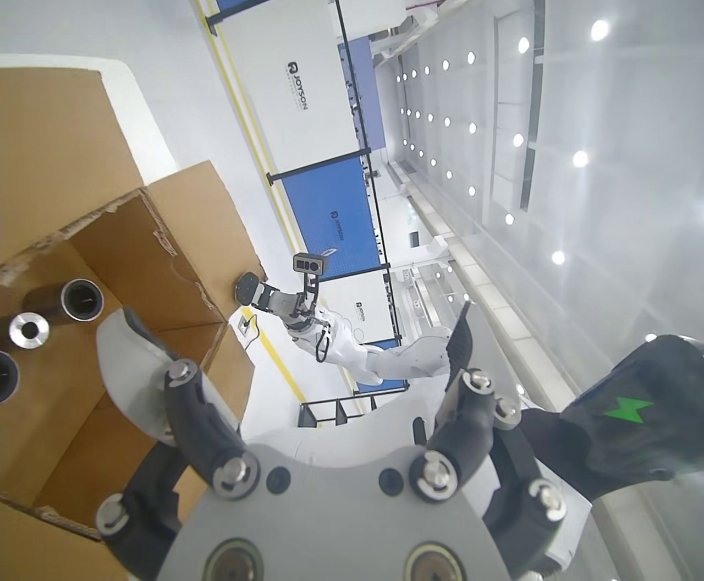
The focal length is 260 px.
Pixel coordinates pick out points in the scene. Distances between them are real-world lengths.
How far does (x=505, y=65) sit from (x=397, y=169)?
10.135 feet

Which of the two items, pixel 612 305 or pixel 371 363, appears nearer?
pixel 371 363

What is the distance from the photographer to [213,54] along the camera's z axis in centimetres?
215.1

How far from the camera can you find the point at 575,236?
3.887 meters

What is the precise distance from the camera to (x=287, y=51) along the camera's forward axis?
2.186 metres

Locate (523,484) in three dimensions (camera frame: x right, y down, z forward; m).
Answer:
(0.052, 0.052, 0.068)

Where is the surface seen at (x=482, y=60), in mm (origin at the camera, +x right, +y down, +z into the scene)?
(2639, -4238, 4437)

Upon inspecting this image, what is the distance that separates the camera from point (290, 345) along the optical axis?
2.696 m

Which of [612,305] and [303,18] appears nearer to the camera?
[303,18]

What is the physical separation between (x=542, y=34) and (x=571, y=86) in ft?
3.049

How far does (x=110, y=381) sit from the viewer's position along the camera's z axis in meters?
0.077

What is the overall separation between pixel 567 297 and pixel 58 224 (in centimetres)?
571.9

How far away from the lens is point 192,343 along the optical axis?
420mm

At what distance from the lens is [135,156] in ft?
1.623

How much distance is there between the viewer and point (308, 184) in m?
2.917

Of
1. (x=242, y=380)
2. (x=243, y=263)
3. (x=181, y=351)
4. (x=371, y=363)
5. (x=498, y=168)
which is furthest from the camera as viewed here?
(x=498, y=168)

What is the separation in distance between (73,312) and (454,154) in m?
7.181

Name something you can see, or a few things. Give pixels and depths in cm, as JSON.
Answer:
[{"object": "box", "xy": [138, 246], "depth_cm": 35.0}]
